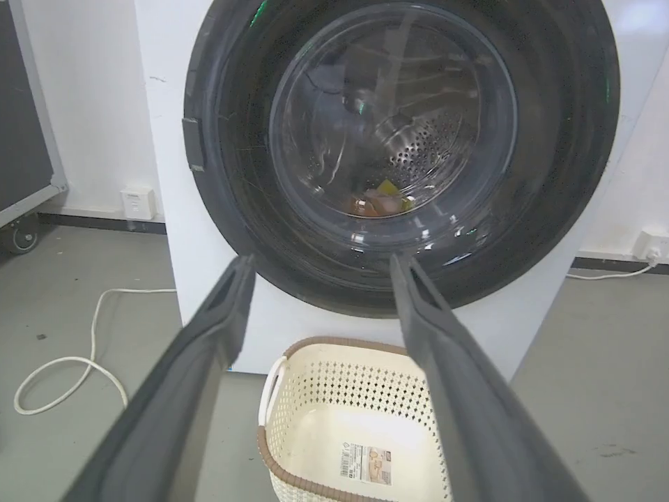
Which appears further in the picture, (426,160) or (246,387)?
(246,387)

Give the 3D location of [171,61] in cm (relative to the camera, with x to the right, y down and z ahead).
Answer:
(-19.1, -22.2, 38.3)

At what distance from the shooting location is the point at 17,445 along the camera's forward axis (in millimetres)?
529

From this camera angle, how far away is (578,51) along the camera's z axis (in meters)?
0.337

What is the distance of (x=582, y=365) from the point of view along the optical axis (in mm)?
778

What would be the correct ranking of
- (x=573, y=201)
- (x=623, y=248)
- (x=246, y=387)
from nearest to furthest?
(x=573, y=201), (x=246, y=387), (x=623, y=248)

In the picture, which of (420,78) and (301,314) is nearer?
(420,78)

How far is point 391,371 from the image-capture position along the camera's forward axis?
593 mm

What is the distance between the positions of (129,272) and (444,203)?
883 mm

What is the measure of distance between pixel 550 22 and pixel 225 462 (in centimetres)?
72.2

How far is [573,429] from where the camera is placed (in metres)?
0.642

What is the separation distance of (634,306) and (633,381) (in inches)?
13.32

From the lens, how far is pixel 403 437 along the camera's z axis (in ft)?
1.969

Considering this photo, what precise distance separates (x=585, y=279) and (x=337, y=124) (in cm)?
105.4

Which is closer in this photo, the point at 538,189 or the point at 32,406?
the point at 538,189

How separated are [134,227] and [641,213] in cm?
164.7

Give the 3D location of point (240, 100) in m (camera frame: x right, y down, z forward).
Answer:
(-0.112, -0.178, 0.394)

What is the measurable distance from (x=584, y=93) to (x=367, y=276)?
12.96 inches

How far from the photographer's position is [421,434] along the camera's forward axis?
602 millimetres

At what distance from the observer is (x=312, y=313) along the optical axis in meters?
0.572

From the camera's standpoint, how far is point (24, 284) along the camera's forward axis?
0.874 meters

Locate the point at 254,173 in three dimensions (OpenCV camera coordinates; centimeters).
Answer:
(-10.5, -10.1, 44.0)

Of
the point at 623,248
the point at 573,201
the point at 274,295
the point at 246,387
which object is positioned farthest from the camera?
the point at 623,248
